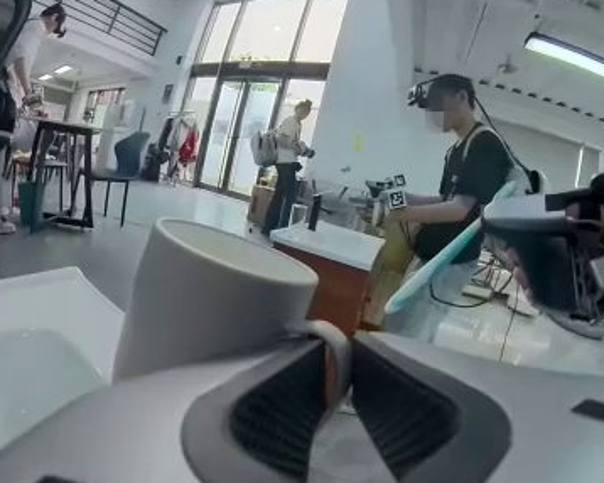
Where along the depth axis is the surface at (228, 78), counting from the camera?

14.8 ft

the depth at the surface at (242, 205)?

14.4 ft

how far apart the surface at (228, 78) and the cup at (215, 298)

18.9 ft

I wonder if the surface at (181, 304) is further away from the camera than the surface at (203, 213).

no

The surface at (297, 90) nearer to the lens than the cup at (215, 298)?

no

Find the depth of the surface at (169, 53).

15.3 ft

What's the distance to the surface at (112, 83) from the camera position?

16.5 ft

